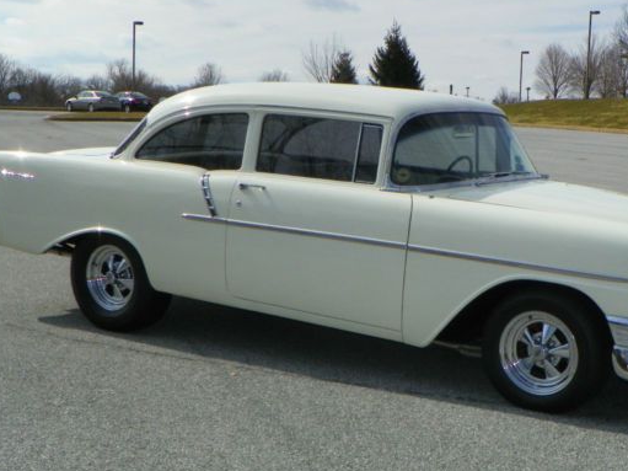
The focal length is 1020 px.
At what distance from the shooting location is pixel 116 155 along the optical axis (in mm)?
6880

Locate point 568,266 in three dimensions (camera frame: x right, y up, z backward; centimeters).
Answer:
(124, -15, -492)

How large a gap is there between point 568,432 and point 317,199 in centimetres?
190

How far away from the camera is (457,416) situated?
5053mm

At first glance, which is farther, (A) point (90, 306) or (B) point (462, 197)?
(A) point (90, 306)

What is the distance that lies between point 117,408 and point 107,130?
30297 mm

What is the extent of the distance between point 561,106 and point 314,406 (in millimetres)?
57307

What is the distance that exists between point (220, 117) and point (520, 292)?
2279 mm

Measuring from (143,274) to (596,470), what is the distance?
332cm

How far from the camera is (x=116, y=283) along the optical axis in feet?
22.4

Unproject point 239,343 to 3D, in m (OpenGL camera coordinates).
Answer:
(-0.48, -0.69, -6.51)

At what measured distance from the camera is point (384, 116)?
5728mm

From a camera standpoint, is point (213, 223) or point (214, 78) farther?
point (214, 78)

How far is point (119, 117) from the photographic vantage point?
45.5 metres

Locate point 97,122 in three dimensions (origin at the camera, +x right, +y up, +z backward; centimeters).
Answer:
(-880, 460, -4254)

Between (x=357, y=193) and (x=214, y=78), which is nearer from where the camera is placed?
(x=357, y=193)

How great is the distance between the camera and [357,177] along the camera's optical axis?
5.75m

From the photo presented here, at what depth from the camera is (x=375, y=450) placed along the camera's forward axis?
456cm

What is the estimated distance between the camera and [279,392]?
5.45 m

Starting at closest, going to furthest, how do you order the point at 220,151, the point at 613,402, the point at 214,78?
the point at 613,402
the point at 220,151
the point at 214,78

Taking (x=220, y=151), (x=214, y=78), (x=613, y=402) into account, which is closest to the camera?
(x=613, y=402)

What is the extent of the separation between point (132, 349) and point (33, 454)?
1.85m

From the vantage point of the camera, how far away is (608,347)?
4952 mm
